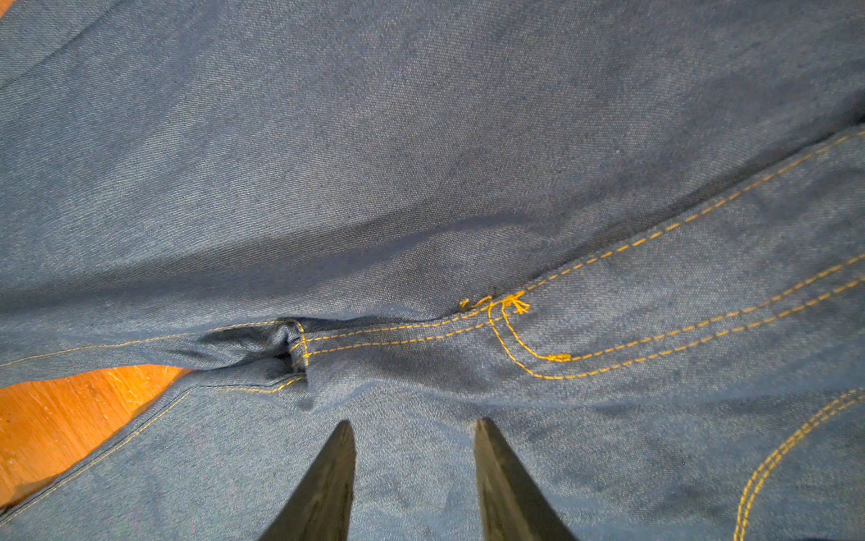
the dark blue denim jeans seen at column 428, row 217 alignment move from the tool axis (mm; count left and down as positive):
(-8, -39)
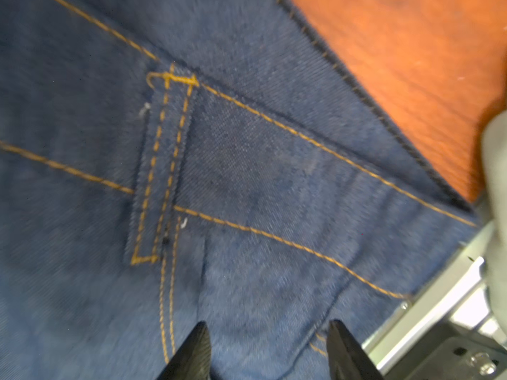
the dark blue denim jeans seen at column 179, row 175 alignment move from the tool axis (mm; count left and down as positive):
(+31, -55)
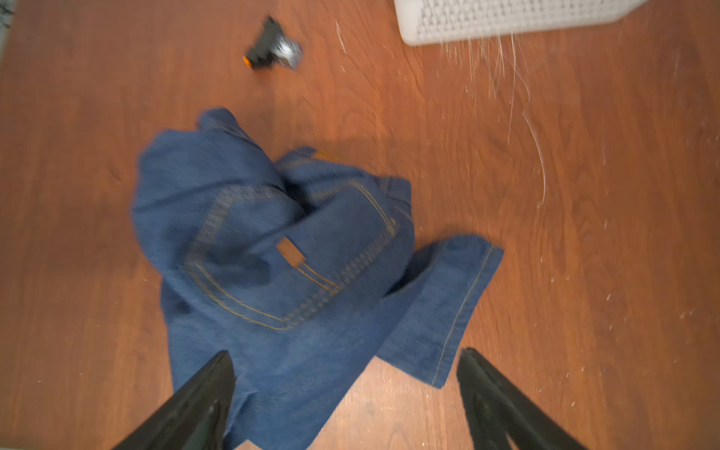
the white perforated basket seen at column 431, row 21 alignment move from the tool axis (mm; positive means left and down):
(-109, -151)
